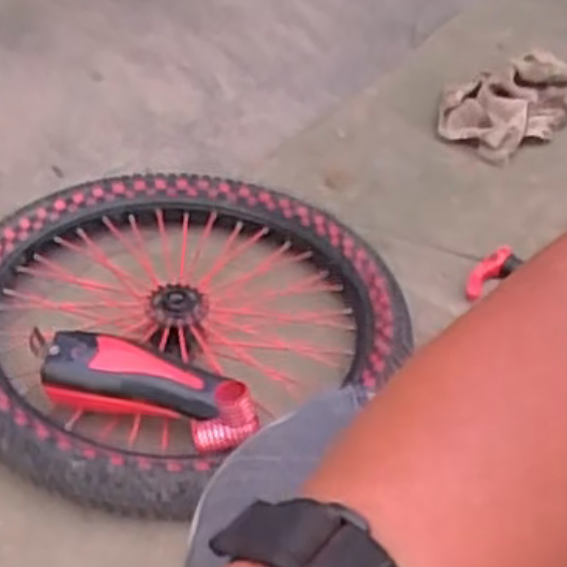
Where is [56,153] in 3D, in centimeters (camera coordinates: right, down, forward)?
(-31.0, -17.8, 141.9)

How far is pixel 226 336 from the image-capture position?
1.08m

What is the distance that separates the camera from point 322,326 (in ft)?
3.62

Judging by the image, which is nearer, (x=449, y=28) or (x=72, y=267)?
(x=72, y=267)

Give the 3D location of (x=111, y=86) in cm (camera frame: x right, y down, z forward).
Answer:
(-25.4, -29.0, 153.3)

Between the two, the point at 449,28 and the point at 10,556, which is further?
the point at 449,28

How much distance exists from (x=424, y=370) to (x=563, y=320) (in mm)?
43

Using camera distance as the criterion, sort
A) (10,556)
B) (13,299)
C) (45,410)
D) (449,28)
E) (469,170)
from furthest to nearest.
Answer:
(449,28) > (469,170) > (13,299) > (45,410) > (10,556)

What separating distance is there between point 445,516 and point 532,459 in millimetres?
28

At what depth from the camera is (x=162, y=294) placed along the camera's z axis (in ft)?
3.60

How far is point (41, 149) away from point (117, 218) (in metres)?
0.26

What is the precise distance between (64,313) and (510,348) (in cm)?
86.4

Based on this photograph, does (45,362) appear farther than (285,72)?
No

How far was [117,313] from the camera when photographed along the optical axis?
1.08 meters

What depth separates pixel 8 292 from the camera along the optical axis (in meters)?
1.11

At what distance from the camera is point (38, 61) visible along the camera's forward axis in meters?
1.65

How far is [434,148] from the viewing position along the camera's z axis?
1432mm

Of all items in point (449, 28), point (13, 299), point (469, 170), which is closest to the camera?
point (13, 299)

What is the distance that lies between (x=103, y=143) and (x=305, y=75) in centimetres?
33.2

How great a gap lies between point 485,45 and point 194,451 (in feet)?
2.84

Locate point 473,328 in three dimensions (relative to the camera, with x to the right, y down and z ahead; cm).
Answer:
(5.6, 1.3, 31.1)

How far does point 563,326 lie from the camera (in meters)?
0.29

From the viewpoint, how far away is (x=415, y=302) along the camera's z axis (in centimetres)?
116.6
